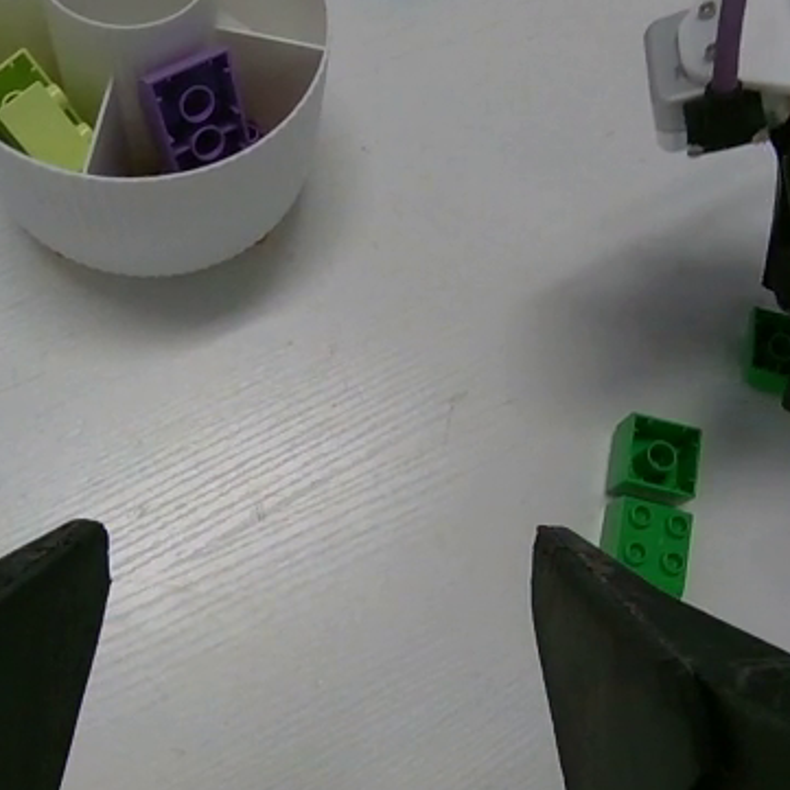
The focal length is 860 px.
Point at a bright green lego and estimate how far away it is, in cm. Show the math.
Pixel: (648, 535)
Endpoints: (602, 533), (687, 555)
Apparent size = √((687 − 602)² + (555 − 533)²) = 88 px
Real size ≈ 3.5 cm
Depth = focal length × real size / apparent size = 860 × 3.5 / 88 = 34.2 cm
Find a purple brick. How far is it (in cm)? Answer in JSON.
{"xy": [191, 101], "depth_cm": 30.7}
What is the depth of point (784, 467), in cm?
39.4
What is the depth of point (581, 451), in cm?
38.5
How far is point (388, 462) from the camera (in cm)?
37.4
